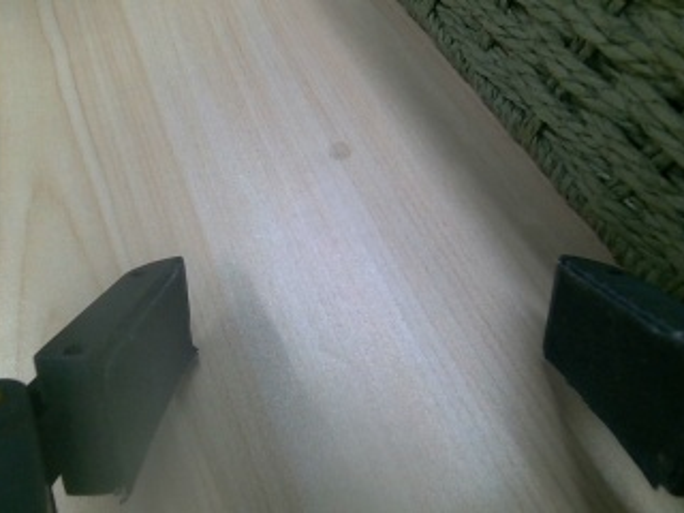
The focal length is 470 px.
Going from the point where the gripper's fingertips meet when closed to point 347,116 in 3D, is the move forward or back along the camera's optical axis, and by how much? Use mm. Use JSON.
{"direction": "forward", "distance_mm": 23}

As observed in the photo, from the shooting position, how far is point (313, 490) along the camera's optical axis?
3.42 inches

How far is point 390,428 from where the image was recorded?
93mm

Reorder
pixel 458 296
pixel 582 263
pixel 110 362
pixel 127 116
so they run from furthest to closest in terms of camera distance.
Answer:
pixel 127 116 → pixel 458 296 → pixel 582 263 → pixel 110 362

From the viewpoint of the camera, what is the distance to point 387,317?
0.10 metres

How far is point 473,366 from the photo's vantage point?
99mm

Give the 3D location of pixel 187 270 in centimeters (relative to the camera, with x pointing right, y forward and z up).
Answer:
(-3.7, 10.9, -0.3)

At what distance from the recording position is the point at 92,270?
0.11m

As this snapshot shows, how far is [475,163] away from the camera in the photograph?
0.417 feet

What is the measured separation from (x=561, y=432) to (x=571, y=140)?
67mm

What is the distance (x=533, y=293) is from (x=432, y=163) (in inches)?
1.71

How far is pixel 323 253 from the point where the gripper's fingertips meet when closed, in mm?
12

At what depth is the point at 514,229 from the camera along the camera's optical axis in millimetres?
117

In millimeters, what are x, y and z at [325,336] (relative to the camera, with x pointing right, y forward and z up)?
(-4, 102, -18)

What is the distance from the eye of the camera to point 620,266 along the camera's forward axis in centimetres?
10.6

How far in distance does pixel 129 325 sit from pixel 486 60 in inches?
4.56

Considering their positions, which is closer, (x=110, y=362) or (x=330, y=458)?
(x=110, y=362)

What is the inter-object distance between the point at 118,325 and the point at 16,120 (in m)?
0.11

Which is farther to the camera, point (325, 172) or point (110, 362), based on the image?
point (325, 172)

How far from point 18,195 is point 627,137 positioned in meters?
0.15

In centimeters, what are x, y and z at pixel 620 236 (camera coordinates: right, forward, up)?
(6.4, 10.8, 0.5)

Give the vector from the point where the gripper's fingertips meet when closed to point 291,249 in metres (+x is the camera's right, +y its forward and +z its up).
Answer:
(-0.017, 0.001, 0.008)

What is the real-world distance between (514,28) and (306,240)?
0.07 meters

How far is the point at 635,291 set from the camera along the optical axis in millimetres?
74

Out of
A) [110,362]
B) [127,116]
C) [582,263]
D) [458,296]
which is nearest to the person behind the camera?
[110,362]

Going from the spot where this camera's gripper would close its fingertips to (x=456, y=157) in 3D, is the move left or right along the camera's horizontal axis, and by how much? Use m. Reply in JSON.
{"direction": "right", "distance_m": 0.026}

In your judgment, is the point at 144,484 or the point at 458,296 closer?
the point at 144,484
